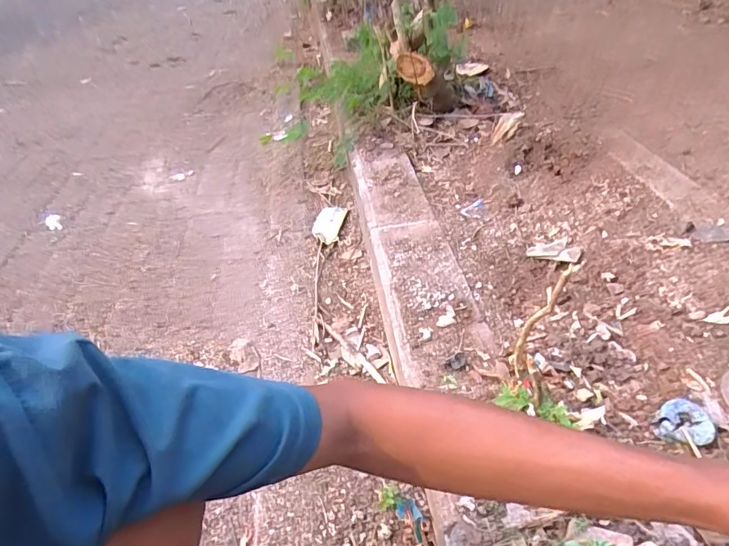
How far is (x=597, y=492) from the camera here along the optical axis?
27.9 cm

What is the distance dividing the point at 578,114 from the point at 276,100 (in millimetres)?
1247

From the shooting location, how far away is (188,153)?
5.346ft

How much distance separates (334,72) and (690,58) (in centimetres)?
118.1

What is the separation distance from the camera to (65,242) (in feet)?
4.037

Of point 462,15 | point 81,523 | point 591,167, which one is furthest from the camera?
point 462,15

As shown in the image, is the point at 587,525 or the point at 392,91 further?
the point at 392,91

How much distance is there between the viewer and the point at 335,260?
1091 mm

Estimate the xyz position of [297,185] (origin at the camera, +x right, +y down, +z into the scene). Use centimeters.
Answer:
(-20.7, -27.0, 138.7)

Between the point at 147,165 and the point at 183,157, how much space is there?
0.133 metres

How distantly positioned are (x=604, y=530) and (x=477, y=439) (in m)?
0.292

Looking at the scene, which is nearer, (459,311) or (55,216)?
(459,311)

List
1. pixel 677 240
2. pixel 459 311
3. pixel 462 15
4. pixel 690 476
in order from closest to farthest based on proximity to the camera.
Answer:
pixel 690 476, pixel 459 311, pixel 677 240, pixel 462 15

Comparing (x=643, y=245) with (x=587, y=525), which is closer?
(x=587, y=525)

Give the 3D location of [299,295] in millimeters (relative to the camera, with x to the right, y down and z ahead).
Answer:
(-144, 49, 1004)

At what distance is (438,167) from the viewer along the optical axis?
3.920ft

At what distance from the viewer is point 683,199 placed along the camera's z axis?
1006 mm

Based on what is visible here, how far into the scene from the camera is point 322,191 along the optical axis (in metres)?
1.343

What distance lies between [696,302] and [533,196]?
0.390 meters

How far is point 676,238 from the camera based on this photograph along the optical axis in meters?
0.895

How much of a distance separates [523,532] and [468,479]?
264 mm

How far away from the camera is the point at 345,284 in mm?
1020

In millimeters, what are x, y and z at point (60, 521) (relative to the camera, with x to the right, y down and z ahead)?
(-135, 109, 196)
